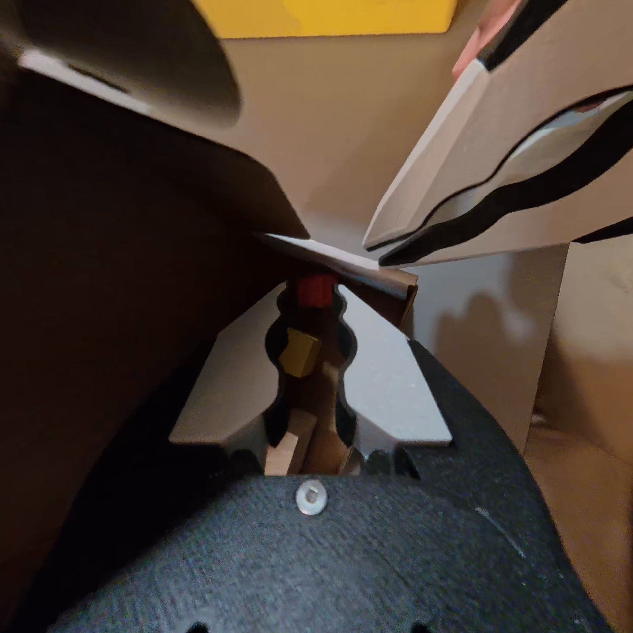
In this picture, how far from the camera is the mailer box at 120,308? It's roughly 7.9 cm from the lens.
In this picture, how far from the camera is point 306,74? It's roughly 20.5 cm from the lens.
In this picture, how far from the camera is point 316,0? It's roughly 17.6 cm from the lens.
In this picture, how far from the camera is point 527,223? It's roughly 8.9 cm from the lens.
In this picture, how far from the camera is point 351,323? It's roughly 10.4 cm from the lens.
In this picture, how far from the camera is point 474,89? It's roughly 6.5 cm from the lens.
